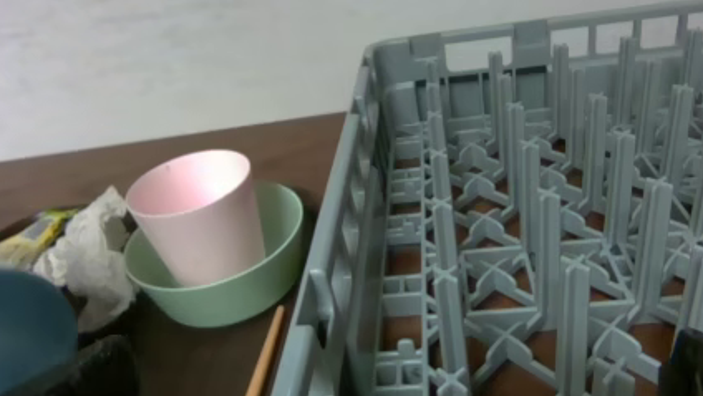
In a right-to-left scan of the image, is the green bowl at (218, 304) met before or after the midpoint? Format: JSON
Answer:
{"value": "after"}
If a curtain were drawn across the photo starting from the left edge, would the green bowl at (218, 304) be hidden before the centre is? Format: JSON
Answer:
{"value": "yes"}
